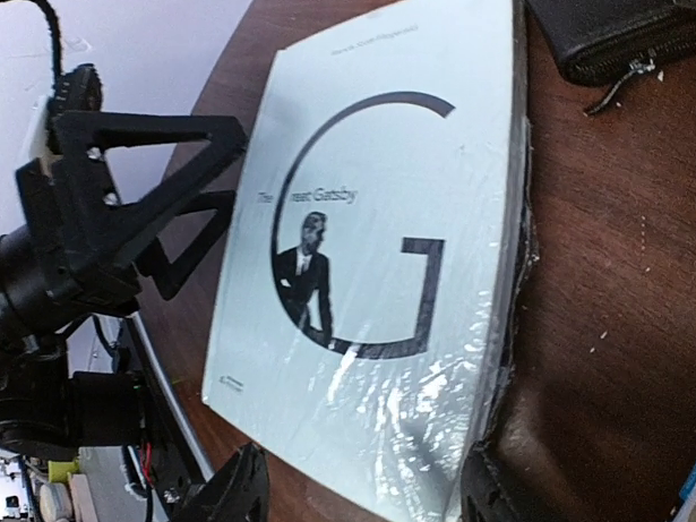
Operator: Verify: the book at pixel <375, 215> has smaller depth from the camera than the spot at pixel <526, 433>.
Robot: No
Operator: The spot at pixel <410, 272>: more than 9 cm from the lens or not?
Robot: Yes
